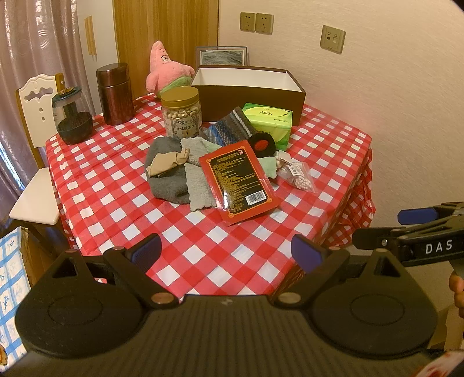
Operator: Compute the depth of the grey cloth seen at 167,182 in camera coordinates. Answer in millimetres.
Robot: 421
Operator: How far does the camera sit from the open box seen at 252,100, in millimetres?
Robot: 590
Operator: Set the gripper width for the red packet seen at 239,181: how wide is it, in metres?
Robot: 0.110
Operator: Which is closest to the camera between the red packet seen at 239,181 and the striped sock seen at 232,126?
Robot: red packet
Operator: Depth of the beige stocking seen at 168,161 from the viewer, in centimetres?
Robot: 43.3
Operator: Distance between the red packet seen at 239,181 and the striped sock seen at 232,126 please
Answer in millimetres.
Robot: 162
